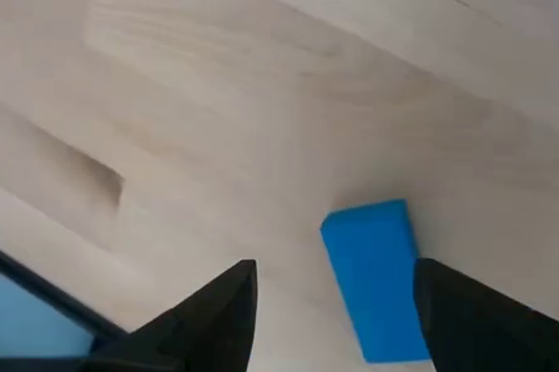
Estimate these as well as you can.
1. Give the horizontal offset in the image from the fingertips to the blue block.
right: 0.018 m
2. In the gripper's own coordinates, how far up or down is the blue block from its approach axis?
down: 0.017 m
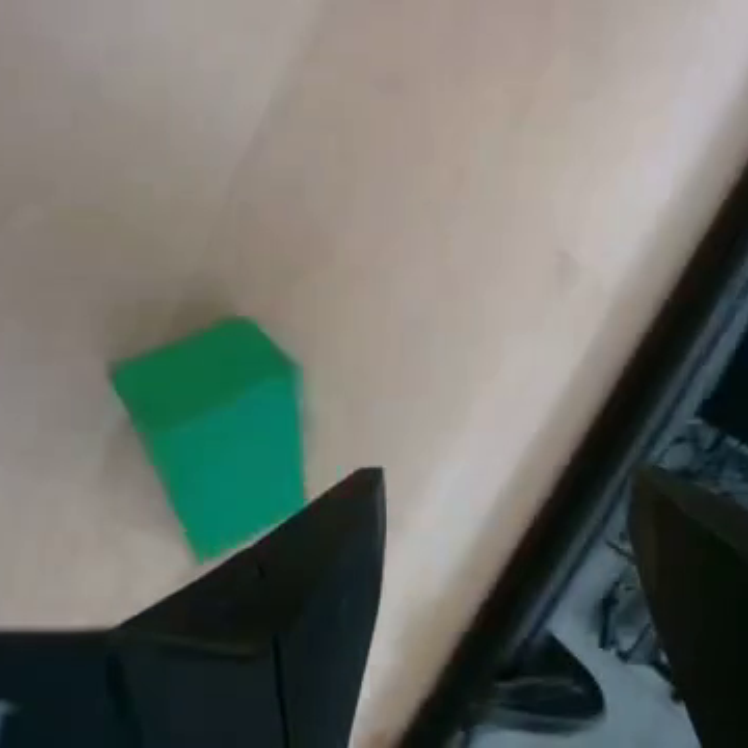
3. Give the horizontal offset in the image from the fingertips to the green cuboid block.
left: 0.051 m
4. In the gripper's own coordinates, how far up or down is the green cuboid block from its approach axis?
up: 0.005 m
